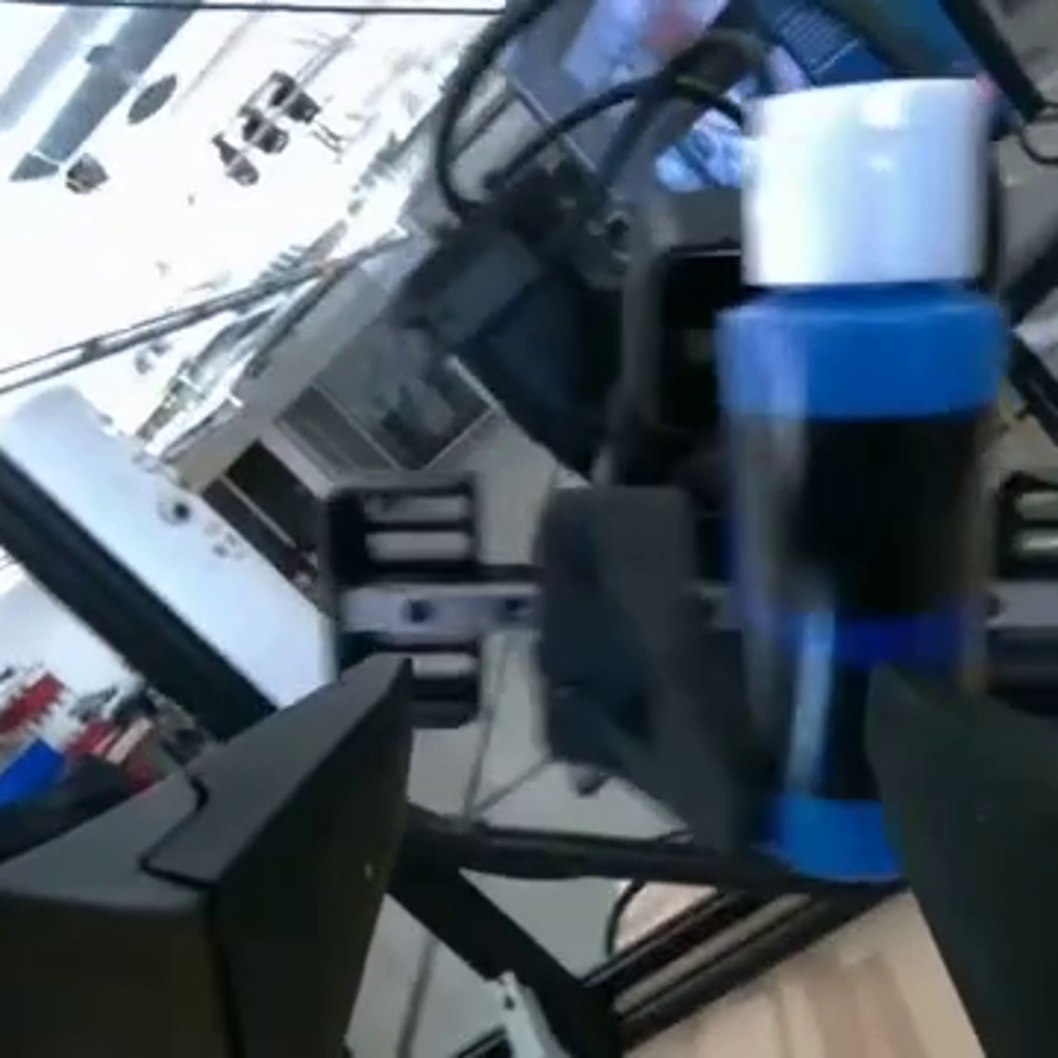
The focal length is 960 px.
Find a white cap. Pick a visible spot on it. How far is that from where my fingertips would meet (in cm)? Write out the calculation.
Where the fingertips would meet: pixel (644, 694), depth ≈ 10.9 cm
White cap: pixel (868, 151), depth ≈ 10.7 cm
Forward = object depth − fingertip depth = 10.7 − 10.9 = -0.2 cm
Right of the fingertips ≈ 2.5 cm
Down from the fingertips ≈ -6.1 cm
Straight-line distance = √(forward² + right² + down²) = √((-0.2)² + 2.5² + (-6.1)²) = 6.6 cm
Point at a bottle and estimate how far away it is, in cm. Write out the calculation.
Position in the image: (862, 351)
Opposite edges: (862, 86), (862, 880)
Apparent size = 880 − 86 = 794 px
Physical size ≈ 9.6 cm
Depth = focal length × physical size ÷ apparent size = 960 × 9.6 ÷ 794 = 11.6 cm
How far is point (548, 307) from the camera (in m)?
0.261
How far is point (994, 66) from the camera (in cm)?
68.5
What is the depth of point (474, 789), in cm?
348.3
